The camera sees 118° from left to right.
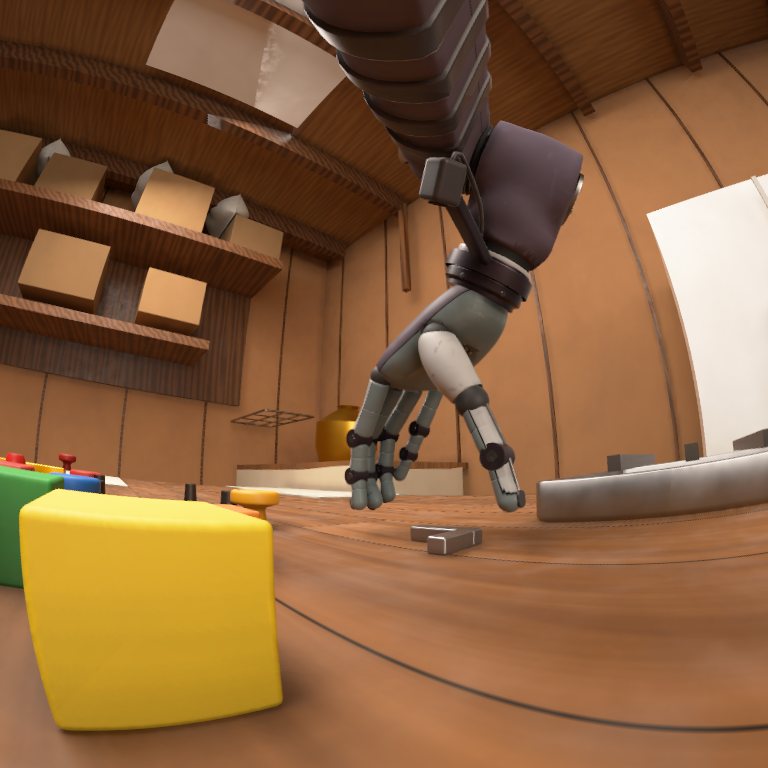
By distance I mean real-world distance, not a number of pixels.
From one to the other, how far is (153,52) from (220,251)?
1198 mm

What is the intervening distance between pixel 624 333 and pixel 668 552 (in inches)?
55.12

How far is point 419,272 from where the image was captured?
2.19m

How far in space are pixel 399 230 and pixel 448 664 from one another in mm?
2376

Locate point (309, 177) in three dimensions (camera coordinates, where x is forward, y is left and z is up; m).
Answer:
(2.088, 0.473, 1.310)

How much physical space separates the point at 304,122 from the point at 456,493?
6.769 feet

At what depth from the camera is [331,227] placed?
2.61 meters

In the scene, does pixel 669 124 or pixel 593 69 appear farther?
pixel 593 69

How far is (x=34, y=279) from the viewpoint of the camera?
3.914ft

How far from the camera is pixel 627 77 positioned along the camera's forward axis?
1.15m

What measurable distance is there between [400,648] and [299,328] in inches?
110.47

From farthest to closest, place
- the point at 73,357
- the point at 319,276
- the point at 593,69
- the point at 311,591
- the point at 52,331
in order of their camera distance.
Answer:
1. the point at 319,276
2. the point at 73,357
3. the point at 52,331
4. the point at 593,69
5. the point at 311,591

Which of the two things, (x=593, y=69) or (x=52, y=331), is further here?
(x=52, y=331)

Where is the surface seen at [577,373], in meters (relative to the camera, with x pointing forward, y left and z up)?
(1.381, -0.788, 0.043)

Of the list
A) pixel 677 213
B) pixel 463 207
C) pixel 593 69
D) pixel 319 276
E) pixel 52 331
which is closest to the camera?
pixel 463 207

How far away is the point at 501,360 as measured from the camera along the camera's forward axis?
1.67 m

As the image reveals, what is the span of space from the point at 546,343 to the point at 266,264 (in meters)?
1.61

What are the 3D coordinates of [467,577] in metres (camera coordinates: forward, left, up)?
(0.154, -0.039, -0.090)

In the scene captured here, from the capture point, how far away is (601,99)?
1335 mm

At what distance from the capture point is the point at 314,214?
2.45 m

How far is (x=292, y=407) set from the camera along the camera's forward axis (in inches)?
102.35

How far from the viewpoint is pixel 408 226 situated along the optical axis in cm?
234.1

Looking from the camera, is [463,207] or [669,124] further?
[669,124]
